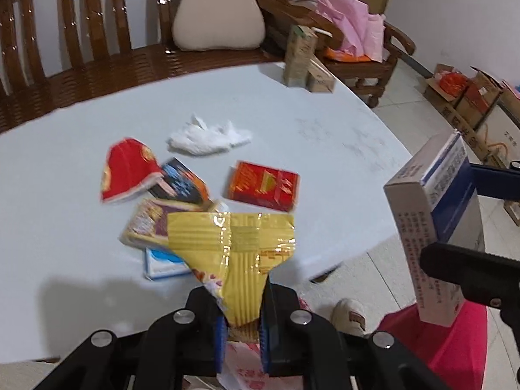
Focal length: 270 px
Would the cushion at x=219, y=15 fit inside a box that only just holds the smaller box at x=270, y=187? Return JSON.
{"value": "no"}
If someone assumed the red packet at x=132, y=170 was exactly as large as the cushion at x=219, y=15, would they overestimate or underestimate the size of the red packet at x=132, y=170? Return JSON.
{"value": "overestimate"}
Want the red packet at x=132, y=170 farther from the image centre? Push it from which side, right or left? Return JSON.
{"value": "right"}
